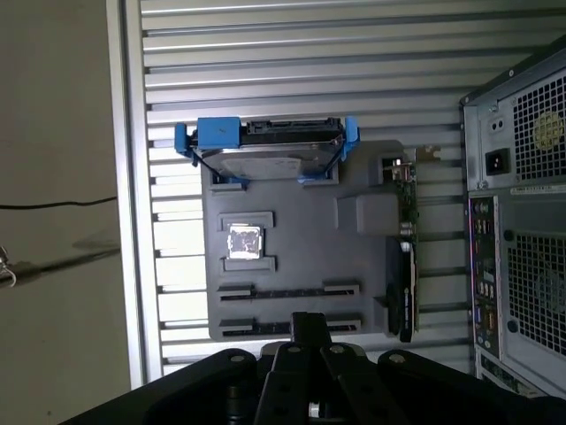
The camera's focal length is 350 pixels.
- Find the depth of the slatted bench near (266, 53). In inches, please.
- About 14.8 inches.
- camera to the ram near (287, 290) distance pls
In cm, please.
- About 37.1 centimetres.
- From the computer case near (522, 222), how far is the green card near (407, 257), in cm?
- About 10.0 centimetres.
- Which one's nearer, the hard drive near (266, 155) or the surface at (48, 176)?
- The hard drive near (266, 155).
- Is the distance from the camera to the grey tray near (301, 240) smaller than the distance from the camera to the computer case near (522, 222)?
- No.
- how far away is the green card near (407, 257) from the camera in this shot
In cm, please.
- About 30.0 centimetres.
